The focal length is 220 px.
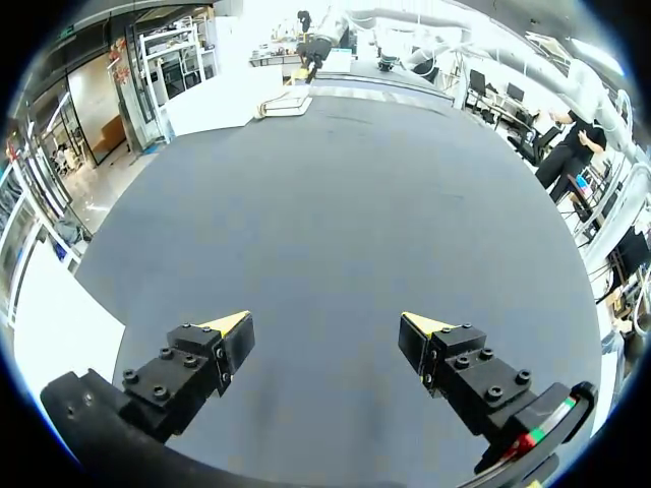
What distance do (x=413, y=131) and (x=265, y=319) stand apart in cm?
62.2

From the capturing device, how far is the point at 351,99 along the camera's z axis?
0.733 metres

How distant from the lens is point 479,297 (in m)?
0.241

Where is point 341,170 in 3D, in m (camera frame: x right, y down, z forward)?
(0.032, -0.140, 0.403)

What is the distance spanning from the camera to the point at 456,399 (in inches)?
1.89

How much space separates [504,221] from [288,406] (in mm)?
489

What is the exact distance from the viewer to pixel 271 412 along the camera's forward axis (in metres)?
0.167

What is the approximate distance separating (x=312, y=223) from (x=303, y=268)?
0.079 metres

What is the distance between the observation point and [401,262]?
278mm

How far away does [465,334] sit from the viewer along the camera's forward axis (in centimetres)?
6.7

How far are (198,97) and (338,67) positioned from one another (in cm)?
122.2

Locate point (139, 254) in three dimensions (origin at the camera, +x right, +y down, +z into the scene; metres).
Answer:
(-0.334, 0.022, 0.281)

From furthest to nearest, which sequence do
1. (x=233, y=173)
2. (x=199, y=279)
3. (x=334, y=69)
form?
(x=334, y=69) > (x=233, y=173) > (x=199, y=279)

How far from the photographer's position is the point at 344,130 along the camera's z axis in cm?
52.3

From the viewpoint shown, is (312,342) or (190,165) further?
(190,165)

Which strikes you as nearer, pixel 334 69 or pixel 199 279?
pixel 199 279

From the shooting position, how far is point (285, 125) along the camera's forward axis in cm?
55.0

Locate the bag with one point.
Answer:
(286,102)
